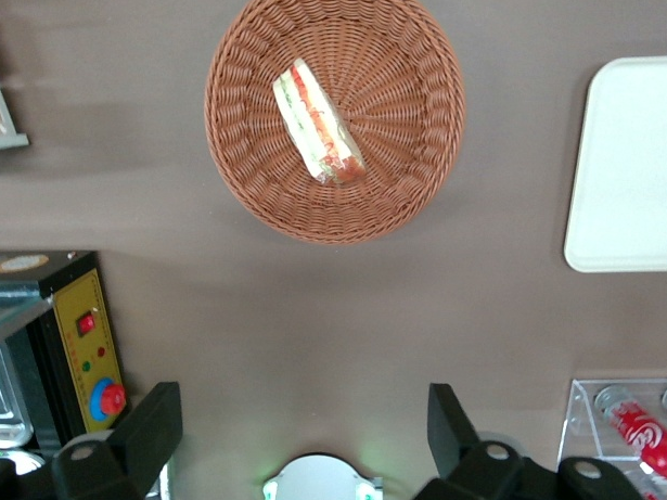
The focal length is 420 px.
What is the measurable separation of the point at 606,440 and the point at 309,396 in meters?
0.481

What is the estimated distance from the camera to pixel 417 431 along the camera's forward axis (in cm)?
67.4

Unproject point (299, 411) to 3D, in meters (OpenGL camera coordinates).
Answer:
(-0.054, -0.259, -0.671)

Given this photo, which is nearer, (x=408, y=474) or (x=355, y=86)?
(x=355, y=86)

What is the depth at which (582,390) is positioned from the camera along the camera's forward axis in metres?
0.635

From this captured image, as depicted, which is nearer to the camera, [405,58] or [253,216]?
[405,58]

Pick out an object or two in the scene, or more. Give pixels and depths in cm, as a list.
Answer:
- control box [81,347]: 55.0 cm
- basket [411,153]: 52.1 cm

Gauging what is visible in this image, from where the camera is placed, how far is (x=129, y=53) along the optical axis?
510 mm

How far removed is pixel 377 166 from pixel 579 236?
0.290 meters

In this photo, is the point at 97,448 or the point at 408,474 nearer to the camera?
the point at 97,448

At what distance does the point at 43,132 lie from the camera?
54.4 cm

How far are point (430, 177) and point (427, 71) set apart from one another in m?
0.120

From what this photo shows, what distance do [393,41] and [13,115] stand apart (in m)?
0.482

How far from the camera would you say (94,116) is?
1.756 ft

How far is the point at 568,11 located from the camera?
47.4cm

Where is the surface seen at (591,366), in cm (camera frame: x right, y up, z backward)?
(38.9, -17.5, -62.2)

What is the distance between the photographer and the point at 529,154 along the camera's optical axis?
1.729 feet

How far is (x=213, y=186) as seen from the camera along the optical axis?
0.558 m
